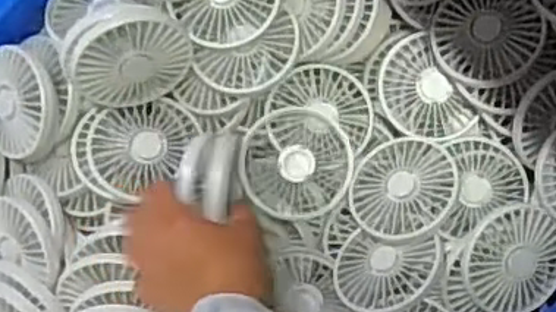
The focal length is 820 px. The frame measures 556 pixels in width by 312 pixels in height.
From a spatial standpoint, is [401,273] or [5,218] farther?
[5,218]

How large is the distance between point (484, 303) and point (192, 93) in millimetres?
284

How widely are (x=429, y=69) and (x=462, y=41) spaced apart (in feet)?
0.125

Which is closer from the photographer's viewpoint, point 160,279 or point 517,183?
point 160,279

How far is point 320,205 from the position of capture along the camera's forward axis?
65.5 centimetres

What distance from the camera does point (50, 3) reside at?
25.98 inches

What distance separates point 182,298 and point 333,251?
14.3 centimetres

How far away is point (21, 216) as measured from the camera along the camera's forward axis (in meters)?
0.674

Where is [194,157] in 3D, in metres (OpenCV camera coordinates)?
(-0.061, 0.001, 0.625)

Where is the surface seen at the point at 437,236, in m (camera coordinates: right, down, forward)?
(0.119, 0.060, 0.601)

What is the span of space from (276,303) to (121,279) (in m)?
0.125

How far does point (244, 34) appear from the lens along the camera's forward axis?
2.120ft

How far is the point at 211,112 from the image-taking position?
2.187ft

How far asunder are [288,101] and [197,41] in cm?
9.1

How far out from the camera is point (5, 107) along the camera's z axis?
682mm

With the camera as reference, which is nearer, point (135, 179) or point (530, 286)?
point (530, 286)

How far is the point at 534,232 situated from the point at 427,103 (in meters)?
0.132

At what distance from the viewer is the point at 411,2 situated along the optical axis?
638 millimetres

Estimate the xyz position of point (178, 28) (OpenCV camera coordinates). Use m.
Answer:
(-0.071, -0.093, 0.622)

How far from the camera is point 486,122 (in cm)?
63.3

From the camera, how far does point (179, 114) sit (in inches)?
26.40
